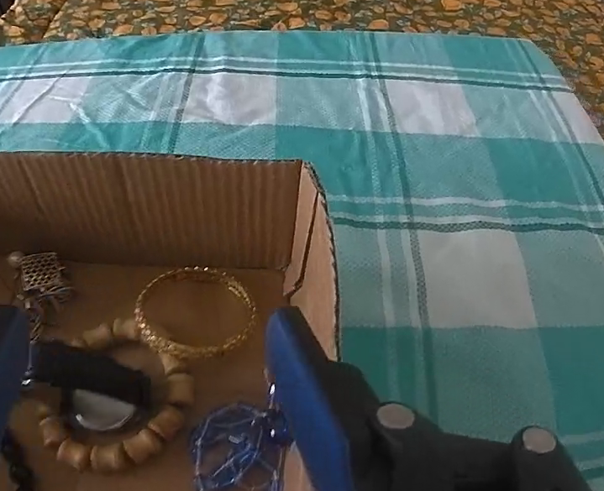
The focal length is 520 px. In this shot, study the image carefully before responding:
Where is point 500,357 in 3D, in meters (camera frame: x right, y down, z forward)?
(0.122, 0.068, 0.290)

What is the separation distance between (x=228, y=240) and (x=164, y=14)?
0.977 meters

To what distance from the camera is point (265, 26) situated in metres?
1.038

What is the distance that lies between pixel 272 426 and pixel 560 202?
0.894 ft

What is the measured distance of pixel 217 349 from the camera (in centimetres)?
26.7

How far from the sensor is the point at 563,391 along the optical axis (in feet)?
0.907

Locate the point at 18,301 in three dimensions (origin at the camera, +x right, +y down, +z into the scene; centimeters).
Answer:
(-17.3, 3.9, 28.6)

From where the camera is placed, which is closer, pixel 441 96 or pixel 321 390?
pixel 321 390

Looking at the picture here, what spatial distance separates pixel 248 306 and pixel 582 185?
0.287m

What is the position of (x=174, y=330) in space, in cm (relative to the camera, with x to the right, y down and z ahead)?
(-7.1, 4.9, 28.5)

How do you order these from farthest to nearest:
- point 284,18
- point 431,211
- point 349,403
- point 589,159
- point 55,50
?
point 284,18 → point 55,50 → point 589,159 → point 431,211 → point 349,403

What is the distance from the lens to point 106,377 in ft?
0.704

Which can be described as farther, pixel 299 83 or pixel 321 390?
pixel 299 83

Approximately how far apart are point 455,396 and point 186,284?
17.3 cm

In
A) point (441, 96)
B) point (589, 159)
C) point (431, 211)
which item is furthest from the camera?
point (441, 96)

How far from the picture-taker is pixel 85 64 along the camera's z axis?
0.458 meters

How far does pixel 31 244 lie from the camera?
29.5 centimetres

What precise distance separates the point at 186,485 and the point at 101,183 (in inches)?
6.44

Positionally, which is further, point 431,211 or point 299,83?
point 299,83

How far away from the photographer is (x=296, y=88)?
17.28 inches

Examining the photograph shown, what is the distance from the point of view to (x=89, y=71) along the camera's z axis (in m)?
0.449

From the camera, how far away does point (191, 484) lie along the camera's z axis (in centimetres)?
23.3

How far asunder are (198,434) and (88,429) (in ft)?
0.188
